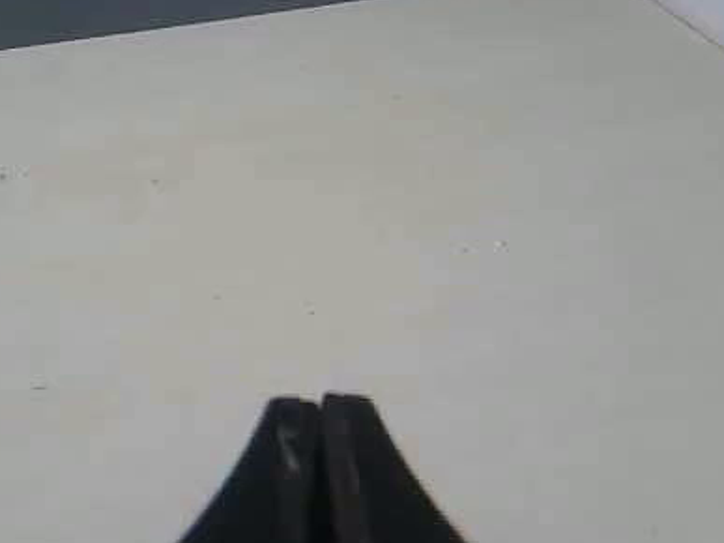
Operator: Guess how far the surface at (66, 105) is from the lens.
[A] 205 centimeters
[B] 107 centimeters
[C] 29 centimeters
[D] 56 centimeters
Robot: D
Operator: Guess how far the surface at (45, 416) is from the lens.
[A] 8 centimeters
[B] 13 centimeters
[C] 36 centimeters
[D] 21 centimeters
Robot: C
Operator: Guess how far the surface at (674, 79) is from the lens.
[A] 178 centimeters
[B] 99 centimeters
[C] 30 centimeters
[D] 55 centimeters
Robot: D
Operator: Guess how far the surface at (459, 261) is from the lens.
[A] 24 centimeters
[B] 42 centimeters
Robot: B
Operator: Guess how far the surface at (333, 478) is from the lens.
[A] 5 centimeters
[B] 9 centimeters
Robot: B
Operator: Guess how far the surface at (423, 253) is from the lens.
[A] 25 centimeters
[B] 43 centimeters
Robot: B
